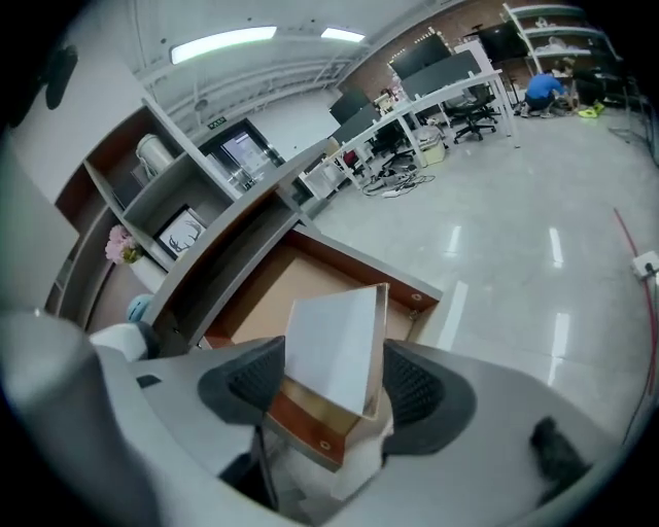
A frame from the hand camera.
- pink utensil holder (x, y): not in this picture
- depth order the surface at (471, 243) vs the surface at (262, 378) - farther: the surface at (471, 243)
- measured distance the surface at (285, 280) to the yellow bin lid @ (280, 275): no yellow bin lid in this image
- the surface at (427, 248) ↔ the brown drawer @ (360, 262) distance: 88.0 cm
